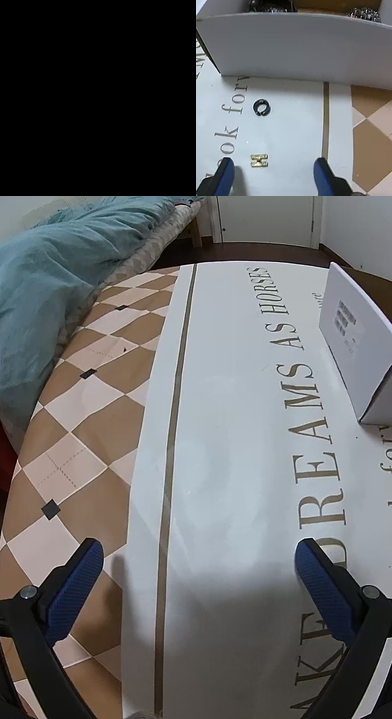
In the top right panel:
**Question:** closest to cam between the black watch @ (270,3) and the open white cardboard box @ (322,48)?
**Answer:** the open white cardboard box

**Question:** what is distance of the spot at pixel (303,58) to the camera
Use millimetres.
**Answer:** 131 millimetres

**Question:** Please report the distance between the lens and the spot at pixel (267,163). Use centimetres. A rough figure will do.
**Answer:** 12 centimetres

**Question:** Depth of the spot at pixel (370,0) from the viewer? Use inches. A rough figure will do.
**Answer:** 7 inches

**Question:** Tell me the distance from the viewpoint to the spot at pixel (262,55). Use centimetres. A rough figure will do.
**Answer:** 13 centimetres

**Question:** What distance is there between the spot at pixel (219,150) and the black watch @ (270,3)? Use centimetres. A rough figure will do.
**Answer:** 18 centimetres

